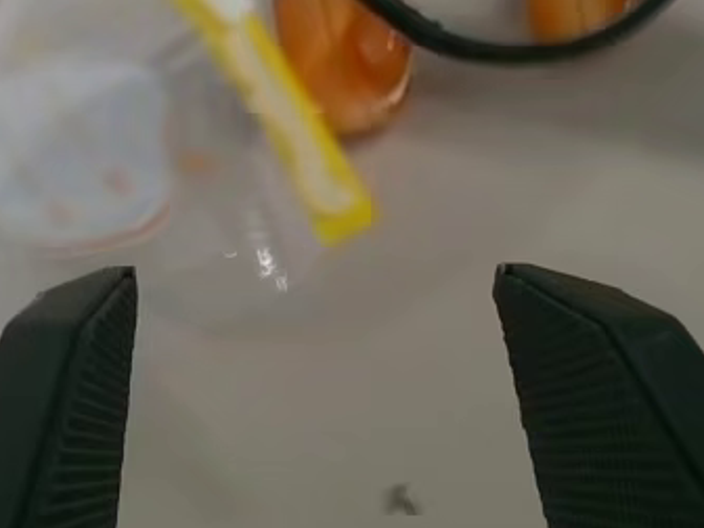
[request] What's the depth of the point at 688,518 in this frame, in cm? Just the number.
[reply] 6.7
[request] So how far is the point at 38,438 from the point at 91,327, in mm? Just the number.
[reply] 15
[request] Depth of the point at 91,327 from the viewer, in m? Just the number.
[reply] 0.075
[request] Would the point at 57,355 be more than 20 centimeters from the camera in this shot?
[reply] no
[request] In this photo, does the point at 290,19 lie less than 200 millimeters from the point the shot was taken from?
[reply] no
